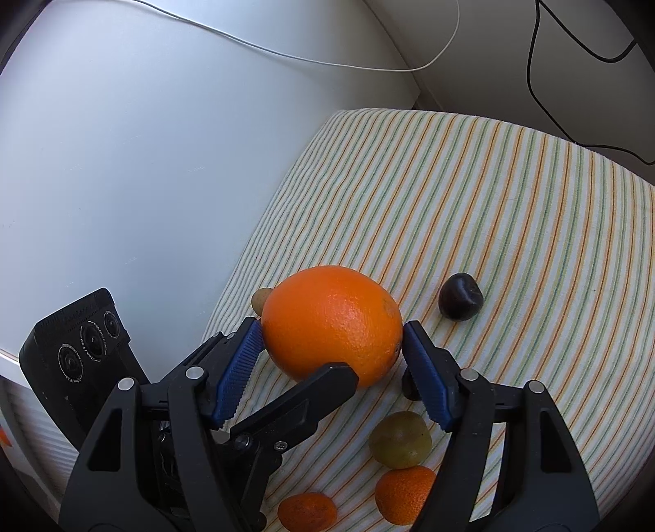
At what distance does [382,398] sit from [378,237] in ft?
0.334

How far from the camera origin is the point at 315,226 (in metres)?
0.206

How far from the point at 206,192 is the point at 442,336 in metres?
0.228

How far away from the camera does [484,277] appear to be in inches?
4.55

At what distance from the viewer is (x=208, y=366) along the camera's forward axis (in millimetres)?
76

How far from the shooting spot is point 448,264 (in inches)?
5.14

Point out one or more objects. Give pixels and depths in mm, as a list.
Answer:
- striped cloth (512, 213): 113 mm
- big orange (332, 323): 95 mm

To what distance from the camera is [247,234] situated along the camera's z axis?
0.868 ft

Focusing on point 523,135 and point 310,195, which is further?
point 310,195

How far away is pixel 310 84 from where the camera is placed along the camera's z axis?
233mm

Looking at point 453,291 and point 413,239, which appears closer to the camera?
point 453,291

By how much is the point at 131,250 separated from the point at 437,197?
10.16 inches

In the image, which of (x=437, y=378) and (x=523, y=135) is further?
(x=523, y=135)

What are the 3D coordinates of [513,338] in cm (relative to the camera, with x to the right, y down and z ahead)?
(9.1, 3.9, 9.6)

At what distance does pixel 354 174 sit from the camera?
0.650 feet

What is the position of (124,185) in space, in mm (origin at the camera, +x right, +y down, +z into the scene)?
(-178, -64, 160)

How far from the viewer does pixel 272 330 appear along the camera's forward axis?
104 millimetres

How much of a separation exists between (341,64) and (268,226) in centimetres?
22.0
